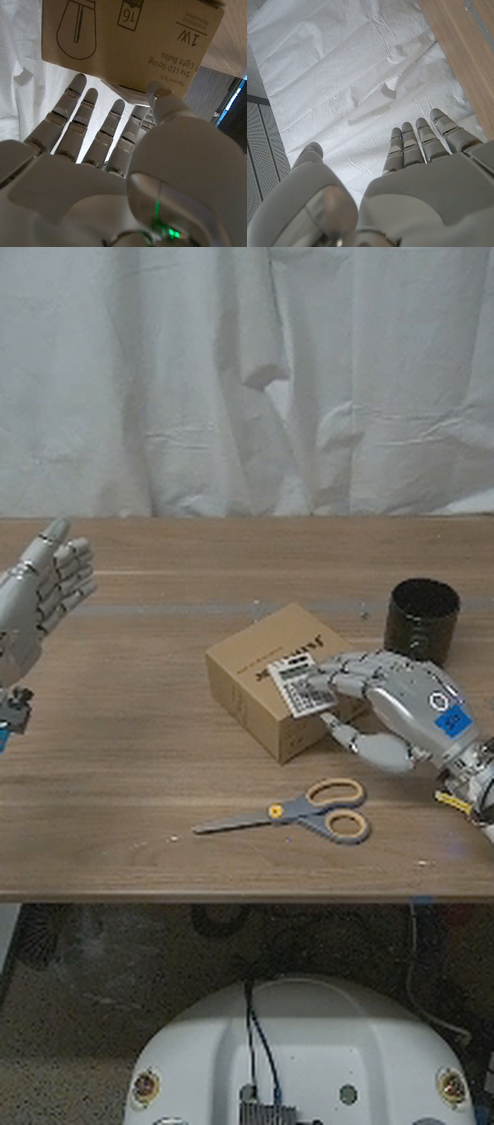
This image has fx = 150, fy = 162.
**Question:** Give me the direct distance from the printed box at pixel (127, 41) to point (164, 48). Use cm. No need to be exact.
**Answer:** Measured in 3D, the distance from the printed box at pixel (127, 41) to point (164, 48) is 4 cm.

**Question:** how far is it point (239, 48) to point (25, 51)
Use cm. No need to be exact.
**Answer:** The vector from point (239, 48) to point (25, 51) has a length of 61 cm.

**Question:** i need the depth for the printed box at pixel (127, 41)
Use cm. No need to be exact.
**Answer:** The printed box at pixel (127, 41) has a depth from the camera of 14 cm.

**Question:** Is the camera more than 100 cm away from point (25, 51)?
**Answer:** nope

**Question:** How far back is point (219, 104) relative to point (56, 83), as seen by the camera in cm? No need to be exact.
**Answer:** Point (219, 104) is farther from the camera than point (56, 83) by 113 cm.

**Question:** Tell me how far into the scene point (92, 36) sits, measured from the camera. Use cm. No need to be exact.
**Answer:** Measured from the camera, point (92, 36) is 13 cm away.

